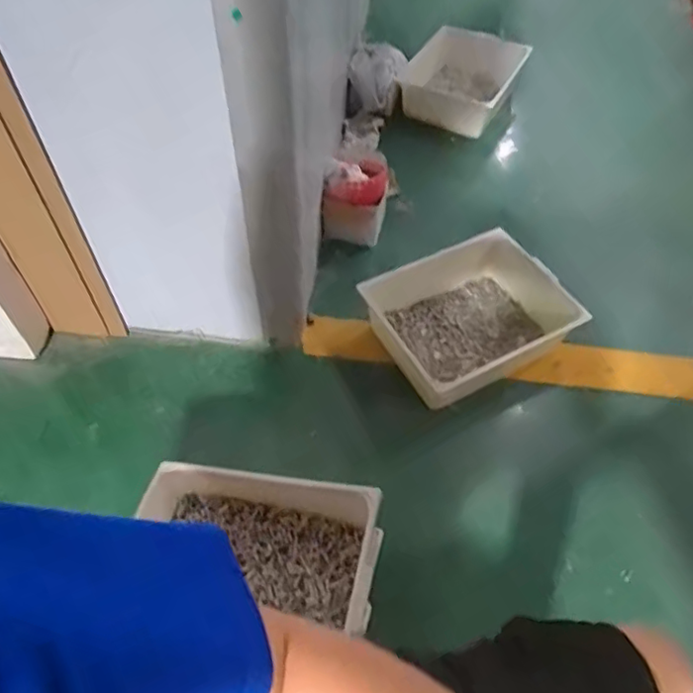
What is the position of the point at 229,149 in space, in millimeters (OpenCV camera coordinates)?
(-158, -265, 805)

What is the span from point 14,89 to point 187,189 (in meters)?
0.238

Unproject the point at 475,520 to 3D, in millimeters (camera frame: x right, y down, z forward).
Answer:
(221, 297, 1018)

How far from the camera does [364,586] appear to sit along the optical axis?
721mm

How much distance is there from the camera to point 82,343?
3.874 ft

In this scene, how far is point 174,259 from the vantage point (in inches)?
40.12

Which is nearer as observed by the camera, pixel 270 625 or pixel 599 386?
pixel 270 625

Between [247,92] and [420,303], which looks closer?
[247,92]

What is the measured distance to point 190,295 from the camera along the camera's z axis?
43.95 inches

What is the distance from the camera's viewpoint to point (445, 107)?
1.630 m

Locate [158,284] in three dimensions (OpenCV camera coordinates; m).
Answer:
(-0.337, -0.111, 1.072)

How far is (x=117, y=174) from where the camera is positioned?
83.9 centimetres

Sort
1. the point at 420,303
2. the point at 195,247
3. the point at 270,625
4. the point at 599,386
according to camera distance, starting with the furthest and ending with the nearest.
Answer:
the point at 420,303
the point at 599,386
the point at 195,247
the point at 270,625

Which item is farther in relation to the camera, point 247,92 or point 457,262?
point 457,262

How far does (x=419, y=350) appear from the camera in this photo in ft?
3.956

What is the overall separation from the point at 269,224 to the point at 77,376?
467 mm

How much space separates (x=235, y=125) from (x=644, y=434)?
34.73 inches

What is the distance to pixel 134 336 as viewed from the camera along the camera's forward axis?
1.195 m

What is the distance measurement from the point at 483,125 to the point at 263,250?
865 mm

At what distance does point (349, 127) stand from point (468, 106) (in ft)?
1.072

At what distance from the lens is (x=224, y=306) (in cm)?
116.3

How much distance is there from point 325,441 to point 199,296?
0.390 m

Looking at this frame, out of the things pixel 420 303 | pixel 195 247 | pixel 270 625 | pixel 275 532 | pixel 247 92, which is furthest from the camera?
pixel 420 303
